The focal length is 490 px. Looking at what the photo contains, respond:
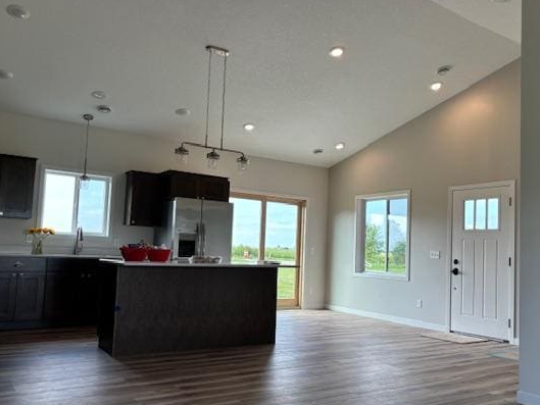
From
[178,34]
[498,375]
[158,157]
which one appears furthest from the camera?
[158,157]

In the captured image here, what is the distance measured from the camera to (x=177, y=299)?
5006 millimetres

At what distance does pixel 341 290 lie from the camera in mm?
8732

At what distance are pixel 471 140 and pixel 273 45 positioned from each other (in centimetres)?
314

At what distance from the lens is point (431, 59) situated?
19.7ft

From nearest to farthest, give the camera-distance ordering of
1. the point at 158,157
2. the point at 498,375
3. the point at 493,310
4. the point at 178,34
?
1. the point at 498,375
2. the point at 178,34
3. the point at 493,310
4. the point at 158,157

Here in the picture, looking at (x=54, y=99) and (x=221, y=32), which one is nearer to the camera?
(x=221, y=32)

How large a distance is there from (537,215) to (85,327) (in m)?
5.31

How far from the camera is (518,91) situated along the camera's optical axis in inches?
242

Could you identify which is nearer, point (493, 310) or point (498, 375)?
point (498, 375)

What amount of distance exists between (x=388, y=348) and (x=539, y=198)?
2.60 metres

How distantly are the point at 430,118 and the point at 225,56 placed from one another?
3.43 meters

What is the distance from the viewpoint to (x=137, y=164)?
7.37 m

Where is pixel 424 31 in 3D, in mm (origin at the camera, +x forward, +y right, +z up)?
(5431, 1711, 1900)

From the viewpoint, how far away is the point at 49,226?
6.69 m

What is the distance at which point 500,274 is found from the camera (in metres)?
6.11

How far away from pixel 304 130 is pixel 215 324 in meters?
3.62

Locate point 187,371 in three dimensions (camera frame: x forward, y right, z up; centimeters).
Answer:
(415, -70, -144)

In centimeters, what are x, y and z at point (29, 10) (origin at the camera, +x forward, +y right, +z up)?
(460, -217, 173)

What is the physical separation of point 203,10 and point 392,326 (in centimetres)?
492

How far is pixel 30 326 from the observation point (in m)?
5.98

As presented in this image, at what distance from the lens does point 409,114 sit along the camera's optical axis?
24.5ft

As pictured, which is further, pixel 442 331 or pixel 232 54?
pixel 442 331
